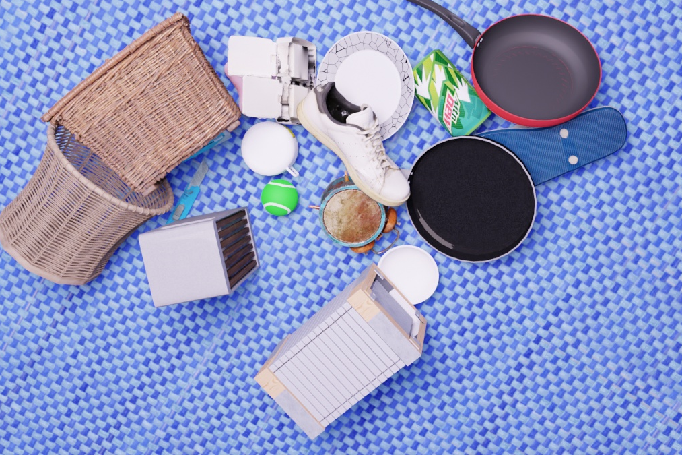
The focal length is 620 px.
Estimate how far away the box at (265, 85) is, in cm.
102.6
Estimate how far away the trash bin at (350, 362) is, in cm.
106.2
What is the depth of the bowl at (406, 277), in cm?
111.1
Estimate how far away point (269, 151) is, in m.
1.051
